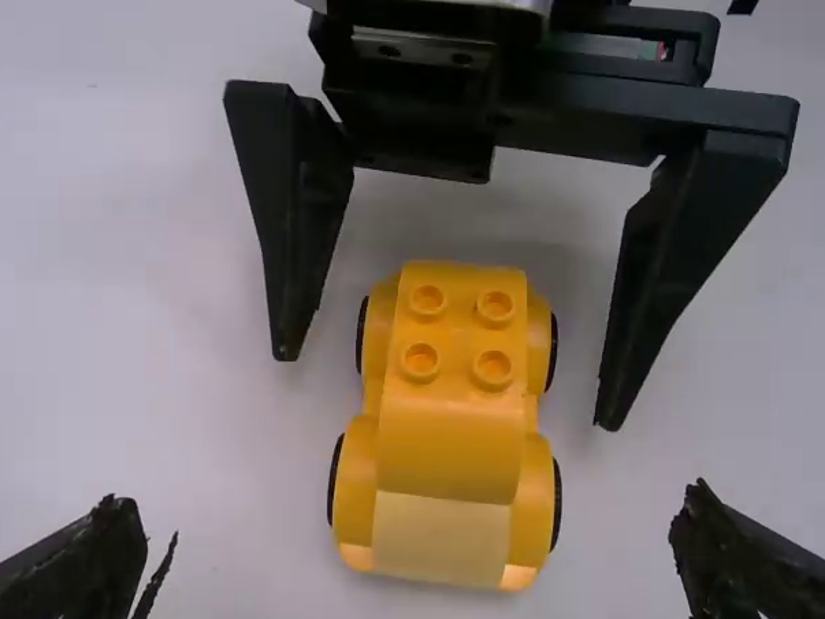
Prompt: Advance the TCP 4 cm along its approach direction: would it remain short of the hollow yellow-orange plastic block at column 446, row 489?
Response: No.

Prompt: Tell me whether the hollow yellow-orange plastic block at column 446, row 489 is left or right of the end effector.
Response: Right.

